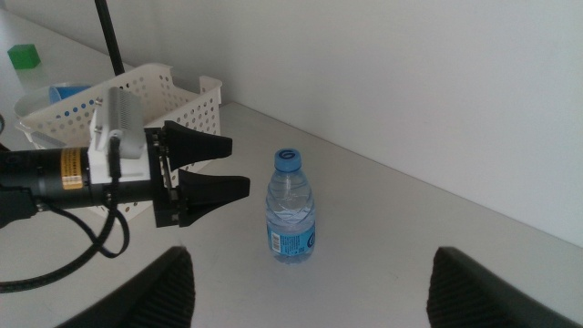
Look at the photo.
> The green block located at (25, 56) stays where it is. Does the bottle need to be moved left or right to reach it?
left
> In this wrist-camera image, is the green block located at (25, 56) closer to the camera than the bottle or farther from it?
farther
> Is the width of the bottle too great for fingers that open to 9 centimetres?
No.
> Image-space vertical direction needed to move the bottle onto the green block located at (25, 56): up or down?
up
